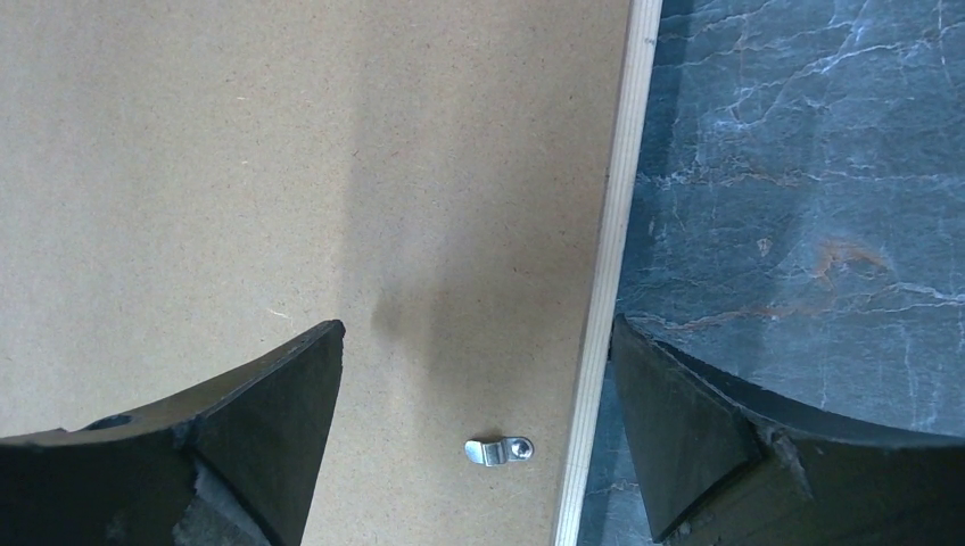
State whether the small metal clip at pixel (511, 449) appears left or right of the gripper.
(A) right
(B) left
(A)
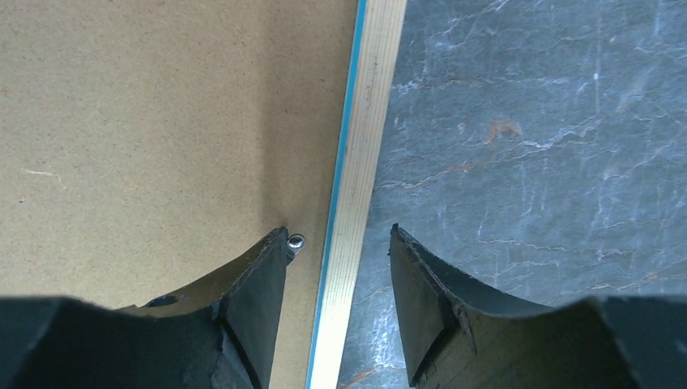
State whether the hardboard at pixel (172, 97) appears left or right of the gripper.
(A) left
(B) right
(A)
